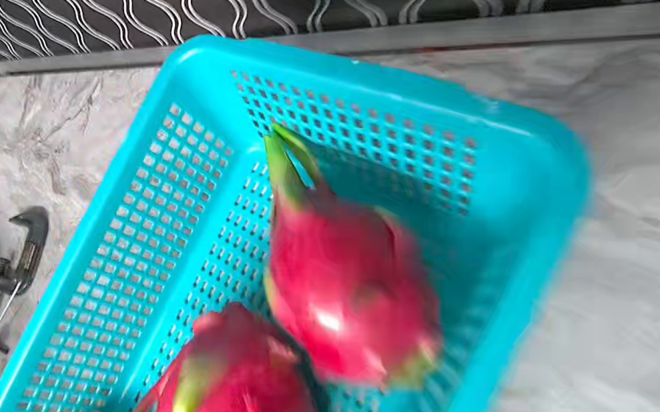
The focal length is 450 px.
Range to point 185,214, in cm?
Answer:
Roughly 36.9 cm
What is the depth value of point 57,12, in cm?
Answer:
Roughly 48.0 cm
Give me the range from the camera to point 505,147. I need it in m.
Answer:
Roughly 0.247 m
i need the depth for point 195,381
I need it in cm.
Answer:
Roughly 24.8 cm
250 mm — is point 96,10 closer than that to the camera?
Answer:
No
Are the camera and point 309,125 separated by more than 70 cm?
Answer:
No
